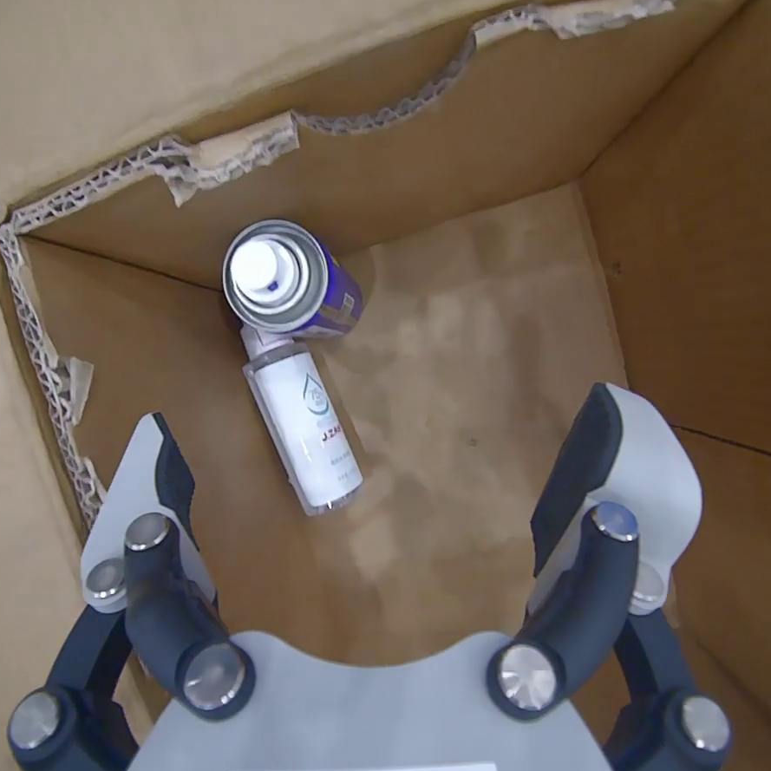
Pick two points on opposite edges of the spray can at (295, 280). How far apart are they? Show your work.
Actual size: about 4.1 cm
Endpoints: (251, 325), (326, 250)
Apparent size = sqrt((326 - 251)^2 + (325 - 250)^2) = 106 px
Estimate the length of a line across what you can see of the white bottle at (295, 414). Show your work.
Actual size: about 3.6 cm
Endpoints: (267, 426), (329, 400)
Apparent size = sqrt((329 - 267)^2 + (426 - 400)^2) = 67 px
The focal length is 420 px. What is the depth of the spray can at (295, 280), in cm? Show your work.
Distance from the camera = focal length * actual size / apparent size = 420 * 4.1 / 106 = 16.2 cm
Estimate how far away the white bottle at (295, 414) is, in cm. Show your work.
Distance from the camera = focal length * actual size / apparent size = 420 * 3.6 / 67 = 22.6 cm
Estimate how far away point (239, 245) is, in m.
0.158
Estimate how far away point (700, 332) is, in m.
0.171
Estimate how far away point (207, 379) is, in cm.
20.1
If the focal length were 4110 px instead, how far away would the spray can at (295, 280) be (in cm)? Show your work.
Distance from the camera = focal length * actual size / apparent size = 4110 * 4.1 / 106 = 159.0 cm
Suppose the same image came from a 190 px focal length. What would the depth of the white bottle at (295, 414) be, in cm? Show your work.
Distance from the camera = focal length * actual size / apparent size = 190 * 3.6 / 67 = 10.2 cm
